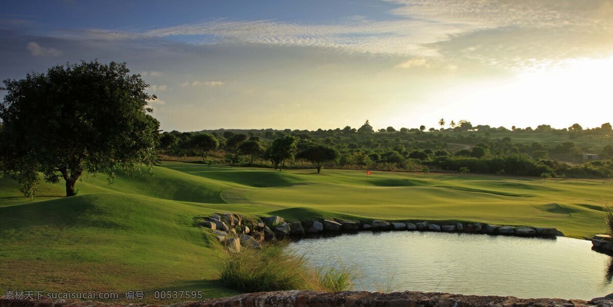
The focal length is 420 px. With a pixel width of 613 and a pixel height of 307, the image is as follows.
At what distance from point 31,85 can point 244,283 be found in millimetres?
16930

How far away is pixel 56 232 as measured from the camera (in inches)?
530

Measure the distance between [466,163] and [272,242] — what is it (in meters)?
57.9

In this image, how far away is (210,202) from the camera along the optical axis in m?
29.3

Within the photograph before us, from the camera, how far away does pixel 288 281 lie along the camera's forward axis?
29.8 feet

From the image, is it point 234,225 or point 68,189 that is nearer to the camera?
point 234,225

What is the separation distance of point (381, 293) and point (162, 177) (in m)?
33.1

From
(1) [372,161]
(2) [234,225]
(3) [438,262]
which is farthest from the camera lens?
(1) [372,161]

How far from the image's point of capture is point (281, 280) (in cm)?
913

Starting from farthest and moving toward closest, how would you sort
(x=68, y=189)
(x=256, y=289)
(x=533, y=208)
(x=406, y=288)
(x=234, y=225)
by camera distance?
(x=533, y=208) → (x=68, y=189) → (x=234, y=225) → (x=406, y=288) → (x=256, y=289)

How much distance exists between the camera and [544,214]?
85.3 ft

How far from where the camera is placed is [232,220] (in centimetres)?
1883

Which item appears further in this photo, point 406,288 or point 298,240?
point 298,240

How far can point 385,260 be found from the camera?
624 inches

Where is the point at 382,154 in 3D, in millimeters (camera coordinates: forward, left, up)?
(77250, -13841, -233)

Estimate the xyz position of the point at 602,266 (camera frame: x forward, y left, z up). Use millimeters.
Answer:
(15789, -11021, -4201)

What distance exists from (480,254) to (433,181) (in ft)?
109

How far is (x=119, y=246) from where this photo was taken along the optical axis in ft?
40.4

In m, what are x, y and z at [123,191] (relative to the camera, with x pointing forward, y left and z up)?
(31.00, 13.41, -2.75)

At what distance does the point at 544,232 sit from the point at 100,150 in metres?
22.5

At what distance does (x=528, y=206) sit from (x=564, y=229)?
21.1 feet

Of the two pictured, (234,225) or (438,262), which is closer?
(438,262)

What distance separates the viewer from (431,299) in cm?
477
